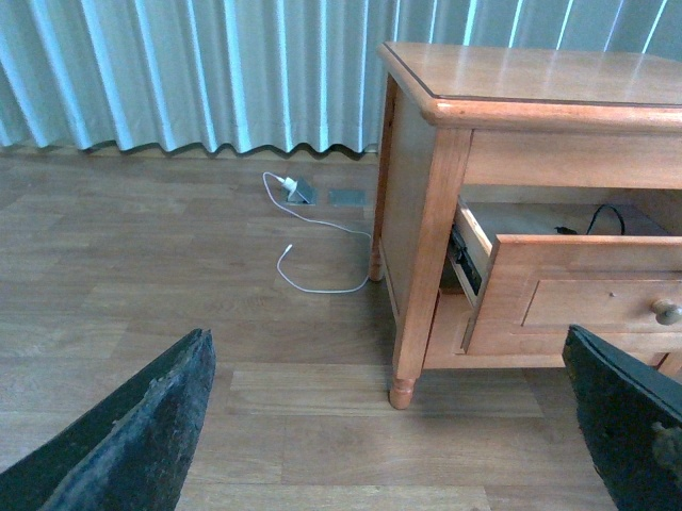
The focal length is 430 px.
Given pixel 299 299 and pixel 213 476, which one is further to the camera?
pixel 299 299

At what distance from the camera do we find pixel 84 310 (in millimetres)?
893

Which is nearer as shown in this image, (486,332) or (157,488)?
(157,488)

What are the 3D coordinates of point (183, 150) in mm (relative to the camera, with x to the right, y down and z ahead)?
(-600, -424, 1618)

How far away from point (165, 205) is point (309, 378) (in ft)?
2.605

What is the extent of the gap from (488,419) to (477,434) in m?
0.038

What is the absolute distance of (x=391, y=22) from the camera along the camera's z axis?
4.556 ft

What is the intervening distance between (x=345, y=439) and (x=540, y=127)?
0.518 metres

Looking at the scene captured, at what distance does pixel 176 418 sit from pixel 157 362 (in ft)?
0.038

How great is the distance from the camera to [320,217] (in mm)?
1252

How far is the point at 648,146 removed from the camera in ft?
1.445

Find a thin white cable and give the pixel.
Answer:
(288,249)

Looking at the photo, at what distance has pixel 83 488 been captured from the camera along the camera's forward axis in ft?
0.202

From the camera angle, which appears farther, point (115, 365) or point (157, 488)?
point (115, 365)

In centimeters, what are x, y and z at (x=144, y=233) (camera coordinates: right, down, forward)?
(-53.0, -7.5, 114.3)

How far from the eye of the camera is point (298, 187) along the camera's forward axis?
1345 mm

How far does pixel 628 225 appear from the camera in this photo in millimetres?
621

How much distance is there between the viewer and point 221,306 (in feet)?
3.018
